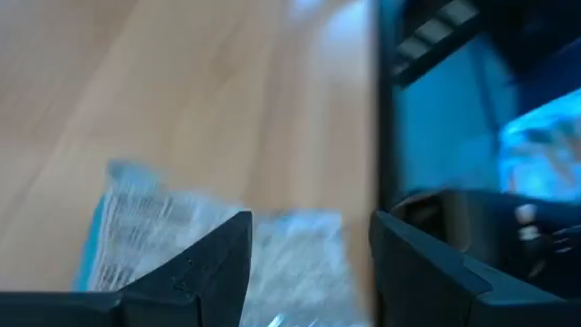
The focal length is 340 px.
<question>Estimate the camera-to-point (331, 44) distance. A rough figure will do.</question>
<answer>It's roughly 29 centimeters from the lens.</answer>
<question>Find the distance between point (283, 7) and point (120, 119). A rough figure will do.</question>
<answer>Roughly 17 centimeters in a straight line.</answer>
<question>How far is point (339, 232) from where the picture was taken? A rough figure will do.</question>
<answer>Looks like 22 centimeters.</answer>
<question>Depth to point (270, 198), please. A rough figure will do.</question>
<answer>Looks like 20 centimeters.</answer>
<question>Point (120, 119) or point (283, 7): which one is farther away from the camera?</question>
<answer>Point (283, 7) lies farther out.</answer>
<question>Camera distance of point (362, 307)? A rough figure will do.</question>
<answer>Approximately 21 centimeters.</answer>
